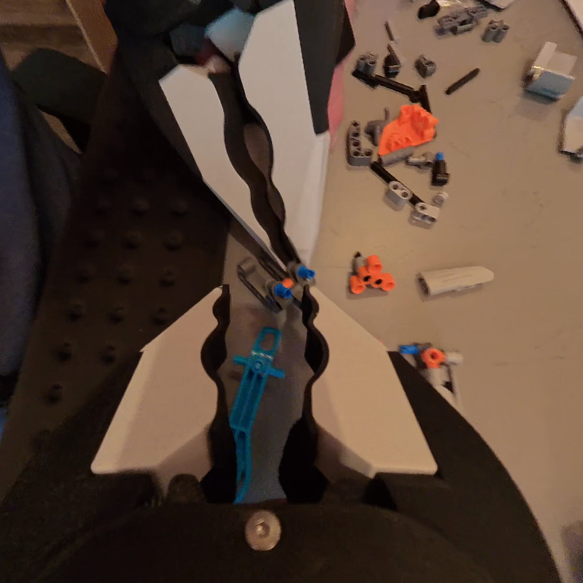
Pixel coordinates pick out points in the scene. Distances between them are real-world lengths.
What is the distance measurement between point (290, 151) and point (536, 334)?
17.1 cm

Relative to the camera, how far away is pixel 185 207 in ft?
0.60

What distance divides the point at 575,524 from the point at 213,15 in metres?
0.28

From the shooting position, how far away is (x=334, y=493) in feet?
0.18

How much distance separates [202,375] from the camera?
8.0 centimetres

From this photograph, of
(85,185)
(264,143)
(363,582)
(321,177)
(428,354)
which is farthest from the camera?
(264,143)

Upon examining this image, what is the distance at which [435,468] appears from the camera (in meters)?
0.06

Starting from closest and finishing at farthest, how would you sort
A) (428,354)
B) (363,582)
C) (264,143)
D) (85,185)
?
1. (363,582)
2. (428,354)
3. (85,185)
4. (264,143)

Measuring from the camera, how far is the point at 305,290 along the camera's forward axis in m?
0.13

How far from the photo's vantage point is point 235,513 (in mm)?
48

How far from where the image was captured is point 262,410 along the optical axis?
16.2 centimetres

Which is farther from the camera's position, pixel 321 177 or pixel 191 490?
pixel 321 177

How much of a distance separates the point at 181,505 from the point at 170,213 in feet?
0.54

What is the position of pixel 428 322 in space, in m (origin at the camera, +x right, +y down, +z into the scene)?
(0.079, 0.019, 0.186)

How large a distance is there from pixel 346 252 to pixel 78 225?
0.16 metres

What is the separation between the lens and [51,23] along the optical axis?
4.709 ft

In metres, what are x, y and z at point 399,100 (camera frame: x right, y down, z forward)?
(0.077, -0.139, 0.247)

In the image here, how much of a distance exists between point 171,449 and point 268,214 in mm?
125

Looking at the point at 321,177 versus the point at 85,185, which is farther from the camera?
the point at 85,185

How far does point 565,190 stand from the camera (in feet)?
0.73

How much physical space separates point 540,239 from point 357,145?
5.12 inches

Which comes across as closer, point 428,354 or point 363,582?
point 363,582

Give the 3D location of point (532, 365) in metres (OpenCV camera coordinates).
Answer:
(0.132, 0.042, 0.180)
